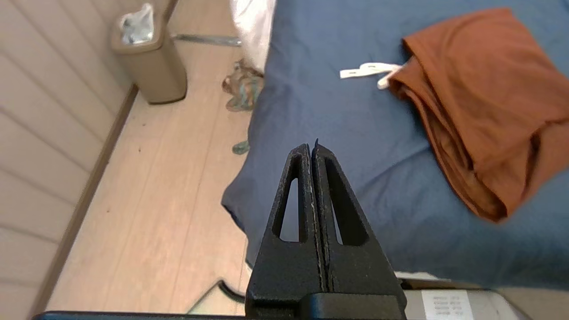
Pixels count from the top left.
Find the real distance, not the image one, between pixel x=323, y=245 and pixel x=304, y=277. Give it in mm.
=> I get 12 mm.
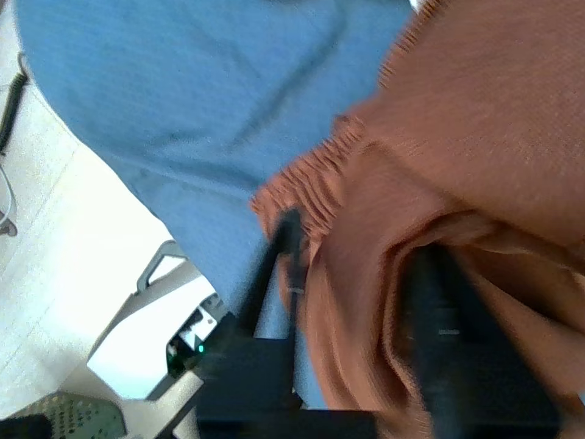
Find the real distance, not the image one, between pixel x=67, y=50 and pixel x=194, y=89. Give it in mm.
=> I get 128 mm.
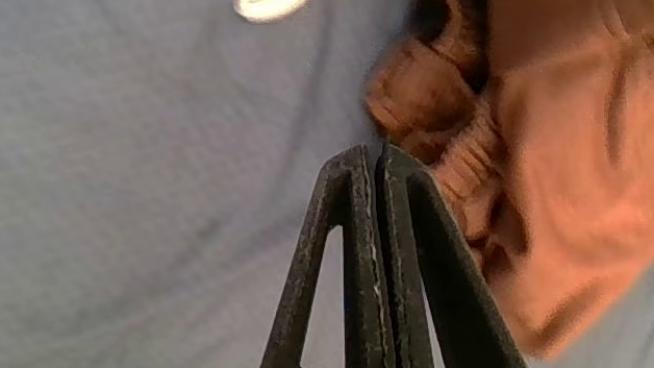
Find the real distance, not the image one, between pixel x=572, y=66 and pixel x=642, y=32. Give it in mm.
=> I get 33 mm.
